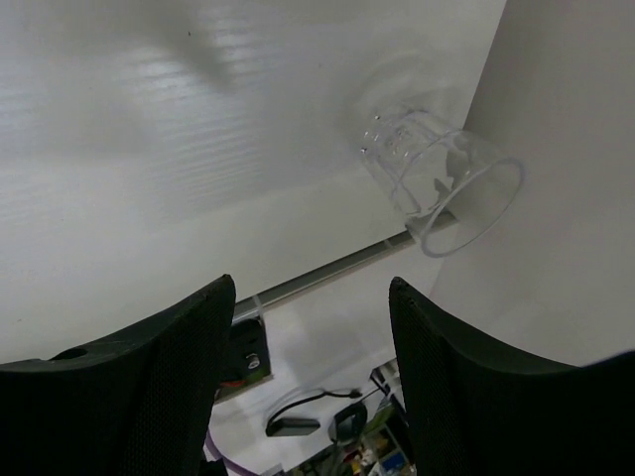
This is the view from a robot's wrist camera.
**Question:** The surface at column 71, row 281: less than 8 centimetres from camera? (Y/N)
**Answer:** N

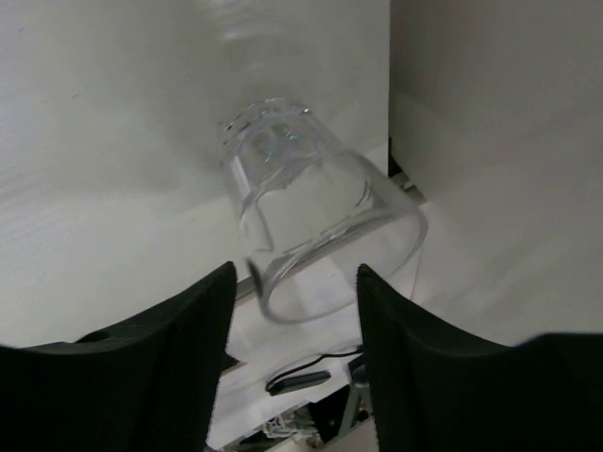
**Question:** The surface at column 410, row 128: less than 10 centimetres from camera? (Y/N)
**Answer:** N

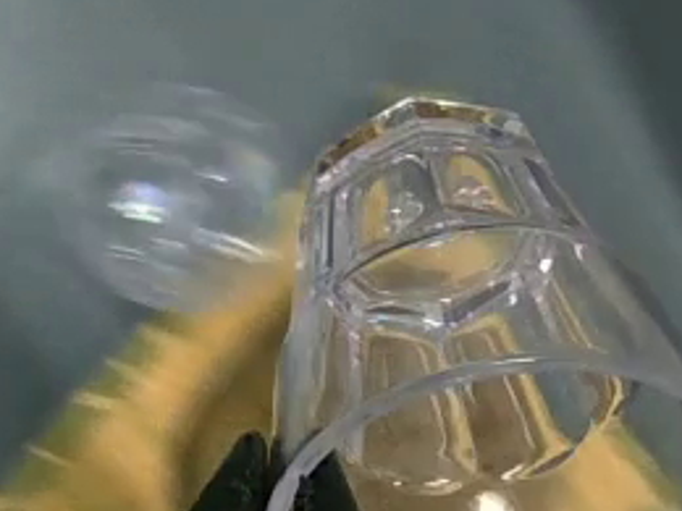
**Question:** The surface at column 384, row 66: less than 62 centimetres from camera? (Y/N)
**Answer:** Y

